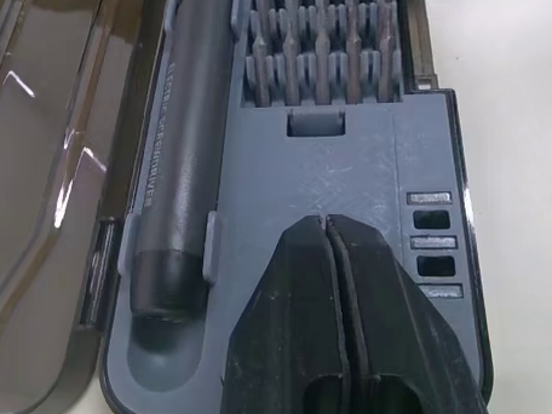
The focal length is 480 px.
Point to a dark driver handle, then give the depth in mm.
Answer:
(182, 132), 110 mm

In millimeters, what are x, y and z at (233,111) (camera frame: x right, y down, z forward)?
(-11, -24, 120)

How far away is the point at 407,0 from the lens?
0.437 feet

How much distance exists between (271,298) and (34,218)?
91 millimetres

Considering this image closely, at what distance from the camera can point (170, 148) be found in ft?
0.355

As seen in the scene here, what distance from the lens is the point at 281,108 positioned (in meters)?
0.118

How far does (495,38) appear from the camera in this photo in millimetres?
134

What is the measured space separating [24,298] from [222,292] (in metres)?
0.057

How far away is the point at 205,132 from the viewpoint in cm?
11.1

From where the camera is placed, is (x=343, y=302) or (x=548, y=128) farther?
(x=548, y=128)

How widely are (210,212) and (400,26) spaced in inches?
2.87

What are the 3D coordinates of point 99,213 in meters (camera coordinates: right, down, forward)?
(-0.045, 0.002, 0.123)

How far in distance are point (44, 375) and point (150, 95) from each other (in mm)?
73

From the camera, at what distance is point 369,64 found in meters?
0.122

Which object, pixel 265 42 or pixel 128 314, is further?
pixel 265 42

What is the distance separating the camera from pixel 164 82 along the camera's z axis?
0.388 feet

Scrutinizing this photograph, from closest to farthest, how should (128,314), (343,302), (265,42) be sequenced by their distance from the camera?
(343,302), (128,314), (265,42)

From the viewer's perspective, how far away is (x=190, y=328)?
98mm
